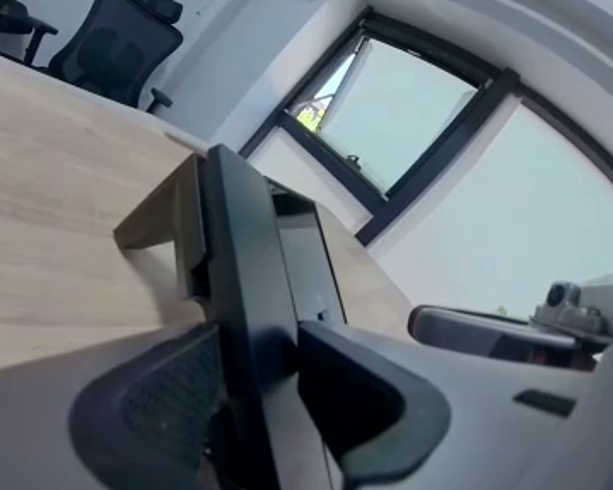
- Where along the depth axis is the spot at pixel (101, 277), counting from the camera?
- 0.122 meters
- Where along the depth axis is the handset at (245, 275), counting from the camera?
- 0.101 meters
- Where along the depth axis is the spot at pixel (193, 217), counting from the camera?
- 0.100 meters
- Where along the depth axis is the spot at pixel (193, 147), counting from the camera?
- 0.384 meters
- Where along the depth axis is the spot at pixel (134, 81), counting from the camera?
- 0.892 meters
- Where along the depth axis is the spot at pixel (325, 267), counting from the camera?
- 0.158 meters
